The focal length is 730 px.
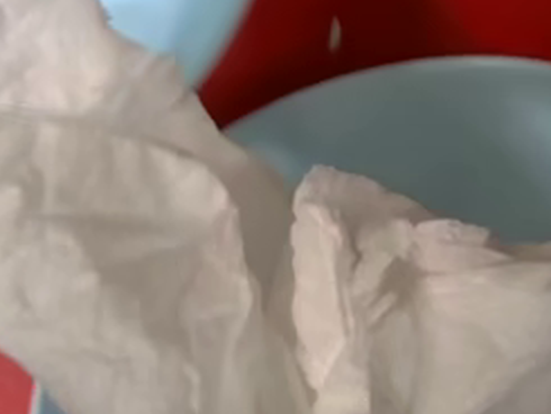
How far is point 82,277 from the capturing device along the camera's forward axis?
8.5cm

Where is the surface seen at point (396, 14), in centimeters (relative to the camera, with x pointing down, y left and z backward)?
(-4.1, -2.6, -15.4)

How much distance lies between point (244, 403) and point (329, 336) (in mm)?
13

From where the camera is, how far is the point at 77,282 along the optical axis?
3.36 inches

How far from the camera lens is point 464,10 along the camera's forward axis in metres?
0.154

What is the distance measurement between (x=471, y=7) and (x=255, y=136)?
0.178 ft

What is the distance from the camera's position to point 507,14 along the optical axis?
15.5cm

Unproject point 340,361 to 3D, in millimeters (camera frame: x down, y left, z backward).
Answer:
(18, -8, -83)

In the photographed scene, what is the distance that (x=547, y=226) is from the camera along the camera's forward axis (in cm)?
16.4

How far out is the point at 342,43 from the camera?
156 millimetres

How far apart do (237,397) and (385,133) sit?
0.085m

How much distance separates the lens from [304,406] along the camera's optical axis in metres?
0.081

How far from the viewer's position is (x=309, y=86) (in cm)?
15.7

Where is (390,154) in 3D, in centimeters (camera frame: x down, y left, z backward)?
(-1.1, -2.5, -15.5)

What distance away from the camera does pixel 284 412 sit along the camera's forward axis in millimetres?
80
